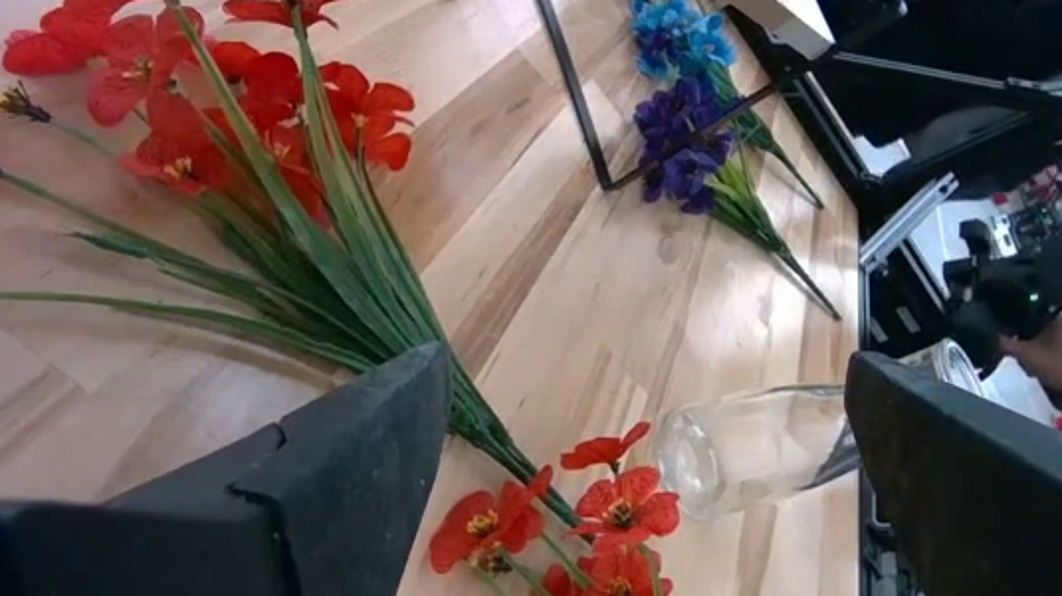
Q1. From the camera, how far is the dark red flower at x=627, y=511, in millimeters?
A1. Its depth is about 200 mm.

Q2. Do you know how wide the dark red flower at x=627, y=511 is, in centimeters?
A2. 1.9 cm

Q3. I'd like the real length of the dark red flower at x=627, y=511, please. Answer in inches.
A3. It's about 1.2 in long.

